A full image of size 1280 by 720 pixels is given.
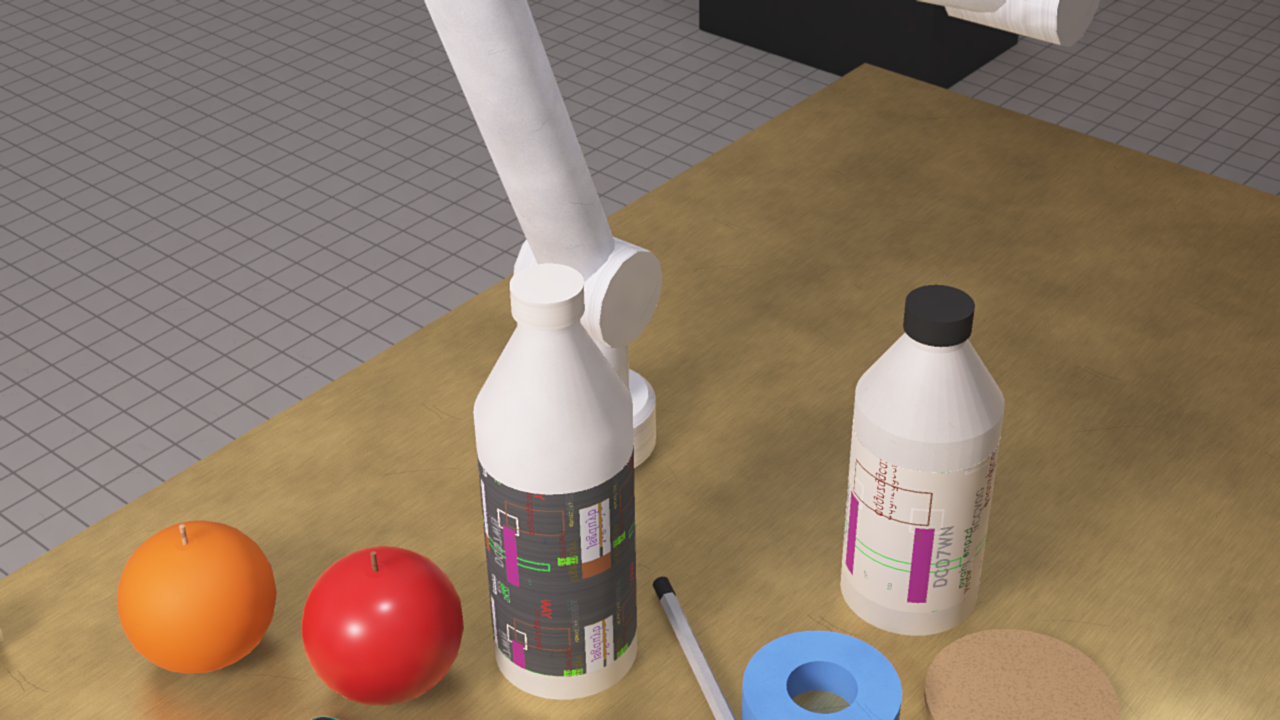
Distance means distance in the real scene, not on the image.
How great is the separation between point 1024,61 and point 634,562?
88.46 inches

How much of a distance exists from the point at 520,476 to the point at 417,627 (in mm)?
91

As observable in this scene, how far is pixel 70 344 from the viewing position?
2148mm

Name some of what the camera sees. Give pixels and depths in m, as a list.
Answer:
- bottle (922, 472): 0.732 m

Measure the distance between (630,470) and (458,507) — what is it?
186 mm

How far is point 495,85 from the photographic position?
718 mm

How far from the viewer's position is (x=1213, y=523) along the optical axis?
2.799 feet

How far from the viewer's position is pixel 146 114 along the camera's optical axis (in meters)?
2.687

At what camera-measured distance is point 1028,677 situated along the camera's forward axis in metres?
0.761

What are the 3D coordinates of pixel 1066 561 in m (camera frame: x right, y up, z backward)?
(0.215, -0.101, -0.831)

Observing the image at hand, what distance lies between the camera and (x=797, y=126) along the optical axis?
48.09 inches

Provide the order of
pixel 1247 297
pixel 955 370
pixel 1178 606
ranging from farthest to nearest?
pixel 1247 297
pixel 1178 606
pixel 955 370

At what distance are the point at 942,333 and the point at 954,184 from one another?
18.06 inches

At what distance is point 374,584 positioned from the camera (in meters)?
0.726

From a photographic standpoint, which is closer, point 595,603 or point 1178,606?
point 595,603

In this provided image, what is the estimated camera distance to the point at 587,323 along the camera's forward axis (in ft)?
2.716

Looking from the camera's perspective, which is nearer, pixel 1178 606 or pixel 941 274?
pixel 1178 606

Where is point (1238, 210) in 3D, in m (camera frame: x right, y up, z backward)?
(0.404, 0.101, -1.114)
